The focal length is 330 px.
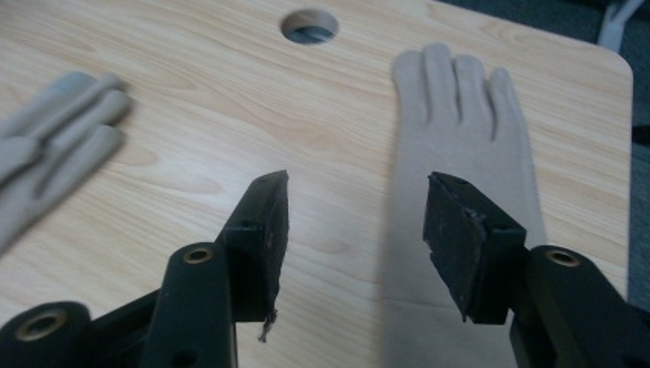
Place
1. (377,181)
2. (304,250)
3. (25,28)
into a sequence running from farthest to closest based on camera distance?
(25,28)
(377,181)
(304,250)

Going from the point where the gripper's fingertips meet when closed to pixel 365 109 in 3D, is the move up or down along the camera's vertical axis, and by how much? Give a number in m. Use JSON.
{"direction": "up", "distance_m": 0.059}

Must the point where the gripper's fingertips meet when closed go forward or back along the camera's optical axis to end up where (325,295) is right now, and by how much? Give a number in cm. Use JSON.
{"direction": "forward", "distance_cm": 5.9}

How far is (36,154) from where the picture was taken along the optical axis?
18.4 centimetres

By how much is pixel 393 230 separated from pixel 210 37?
21.7 centimetres

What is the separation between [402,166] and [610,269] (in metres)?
0.12

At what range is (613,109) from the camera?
0.24 metres

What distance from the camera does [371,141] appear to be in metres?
0.22

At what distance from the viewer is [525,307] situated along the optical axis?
0.07 meters

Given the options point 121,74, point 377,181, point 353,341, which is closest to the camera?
point 353,341

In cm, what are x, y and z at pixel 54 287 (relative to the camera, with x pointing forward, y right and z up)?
(17.2, -14.1, -5.4)

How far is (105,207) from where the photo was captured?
0.640ft

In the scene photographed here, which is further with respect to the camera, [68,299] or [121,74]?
[121,74]

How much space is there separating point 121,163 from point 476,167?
217 mm

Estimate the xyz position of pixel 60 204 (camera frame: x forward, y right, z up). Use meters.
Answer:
(0.196, -0.156, -0.013)

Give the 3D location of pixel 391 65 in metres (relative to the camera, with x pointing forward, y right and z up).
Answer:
(0.259, 0.052, 0.092)

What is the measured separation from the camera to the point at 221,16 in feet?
0.94

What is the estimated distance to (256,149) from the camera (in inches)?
8.55

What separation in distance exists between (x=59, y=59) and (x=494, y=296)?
0.33 metres

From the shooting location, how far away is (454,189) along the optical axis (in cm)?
9.0

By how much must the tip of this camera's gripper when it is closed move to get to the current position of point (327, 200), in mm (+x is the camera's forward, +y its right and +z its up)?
(86, -7, -3)

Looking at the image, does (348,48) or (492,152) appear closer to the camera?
(492,152)

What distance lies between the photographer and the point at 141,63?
0.26 metres

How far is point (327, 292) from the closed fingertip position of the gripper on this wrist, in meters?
0.08

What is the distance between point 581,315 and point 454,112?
0.17 m

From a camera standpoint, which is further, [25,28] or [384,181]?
[25,28]

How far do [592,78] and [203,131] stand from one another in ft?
0.96
